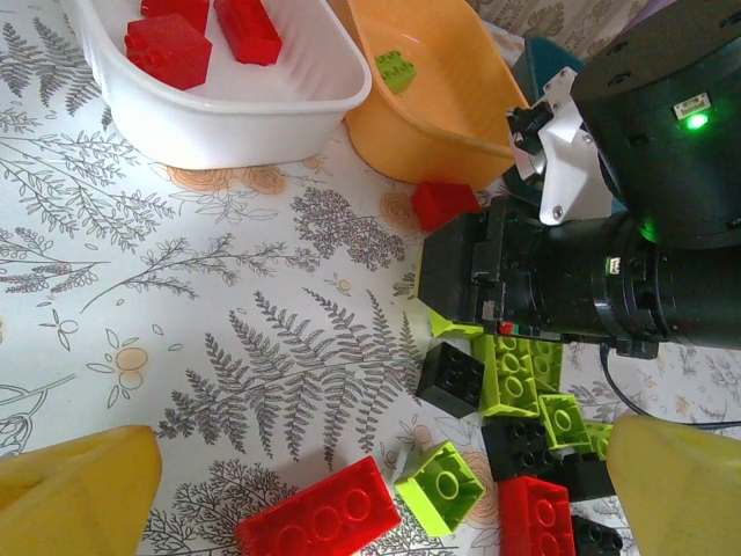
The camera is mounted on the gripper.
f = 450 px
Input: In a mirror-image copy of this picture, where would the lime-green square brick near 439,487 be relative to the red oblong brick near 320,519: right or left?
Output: left
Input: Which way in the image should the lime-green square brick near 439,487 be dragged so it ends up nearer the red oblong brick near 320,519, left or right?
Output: left
